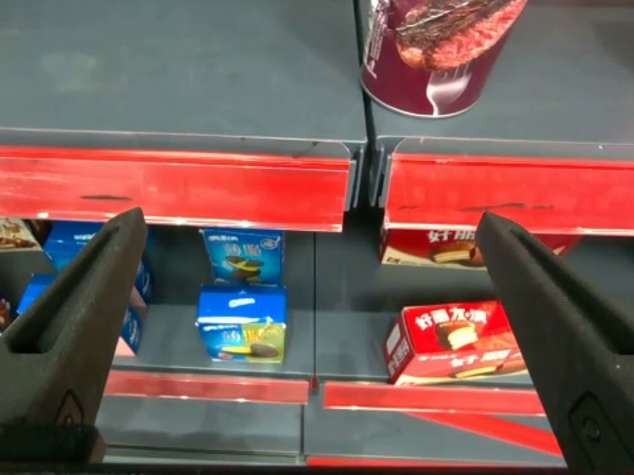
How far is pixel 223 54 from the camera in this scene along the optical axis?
247mm

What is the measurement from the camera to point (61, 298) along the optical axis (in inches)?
3.29

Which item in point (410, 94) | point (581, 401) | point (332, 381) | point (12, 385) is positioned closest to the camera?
point (12, 385)

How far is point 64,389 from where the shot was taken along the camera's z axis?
71 millimetres

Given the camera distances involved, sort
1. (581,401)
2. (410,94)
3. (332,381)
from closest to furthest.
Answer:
(581,401), (410,94), (332,381)

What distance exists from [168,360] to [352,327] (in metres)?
0.234

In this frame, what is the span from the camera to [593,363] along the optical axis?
0.082 meters

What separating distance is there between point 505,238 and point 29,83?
0.251 metres

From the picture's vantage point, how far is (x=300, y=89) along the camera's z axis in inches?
9.15

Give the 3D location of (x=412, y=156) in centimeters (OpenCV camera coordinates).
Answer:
(4.5, -3.9, 21.1)

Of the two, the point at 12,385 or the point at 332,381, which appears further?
the point at 332,381

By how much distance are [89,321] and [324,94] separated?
0.182 metres

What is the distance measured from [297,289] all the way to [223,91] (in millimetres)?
385

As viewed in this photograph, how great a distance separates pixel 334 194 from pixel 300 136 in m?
0.034

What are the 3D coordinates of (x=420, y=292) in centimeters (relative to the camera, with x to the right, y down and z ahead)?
(13.7, 7.4, 59.2)

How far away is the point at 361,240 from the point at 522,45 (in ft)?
1.289

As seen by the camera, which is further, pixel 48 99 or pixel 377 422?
pixel 377 422

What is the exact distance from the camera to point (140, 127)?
21.2 cm

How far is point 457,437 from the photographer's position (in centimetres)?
60.7

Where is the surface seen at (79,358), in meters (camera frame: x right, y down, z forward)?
(-0.045, 0.023, 0.078)

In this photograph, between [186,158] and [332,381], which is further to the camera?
[332,381]

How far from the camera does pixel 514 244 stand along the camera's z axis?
110mm

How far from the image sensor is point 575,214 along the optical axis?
0.227 m
